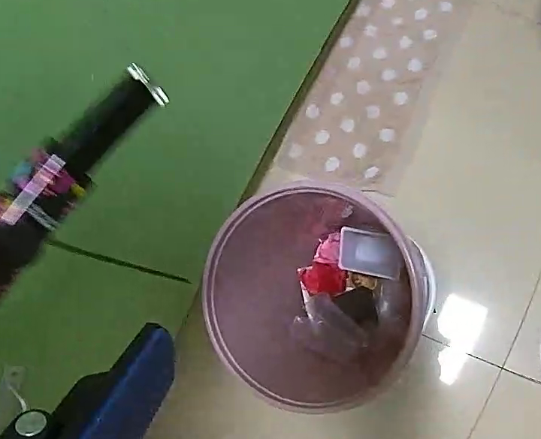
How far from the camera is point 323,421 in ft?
2.12

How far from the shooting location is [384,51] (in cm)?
75.3

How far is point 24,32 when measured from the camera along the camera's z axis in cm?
28.4

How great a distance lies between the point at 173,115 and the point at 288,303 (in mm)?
259

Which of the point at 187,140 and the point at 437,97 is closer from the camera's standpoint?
the point at 187,140

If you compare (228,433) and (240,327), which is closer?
(240,327)

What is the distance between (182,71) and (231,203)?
0.26m

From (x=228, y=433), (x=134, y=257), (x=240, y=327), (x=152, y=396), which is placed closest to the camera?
(x=152, y=396)

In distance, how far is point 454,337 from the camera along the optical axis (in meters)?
0.61

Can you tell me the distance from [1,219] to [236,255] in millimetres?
329

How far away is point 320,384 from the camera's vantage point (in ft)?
1.49

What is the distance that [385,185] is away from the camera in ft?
2.29

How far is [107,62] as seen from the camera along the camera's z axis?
371mm

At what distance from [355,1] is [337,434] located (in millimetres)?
754

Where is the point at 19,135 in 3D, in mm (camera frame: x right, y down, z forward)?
(-200, -62, 322)

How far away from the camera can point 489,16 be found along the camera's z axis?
70.8 centimetres

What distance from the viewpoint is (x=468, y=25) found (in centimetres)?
71.7

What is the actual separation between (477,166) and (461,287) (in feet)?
0.62

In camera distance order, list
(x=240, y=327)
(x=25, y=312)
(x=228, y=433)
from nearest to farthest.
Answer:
(x=25, y=312) < (x=240, y=327) < (x=228, y=433)

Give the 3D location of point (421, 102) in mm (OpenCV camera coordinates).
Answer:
(244, -192, 711)

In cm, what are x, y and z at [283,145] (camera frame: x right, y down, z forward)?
(2.1, -12.2, 76.8)

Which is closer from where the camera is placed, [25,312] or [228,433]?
[25,312]

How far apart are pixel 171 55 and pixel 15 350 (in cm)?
32.8
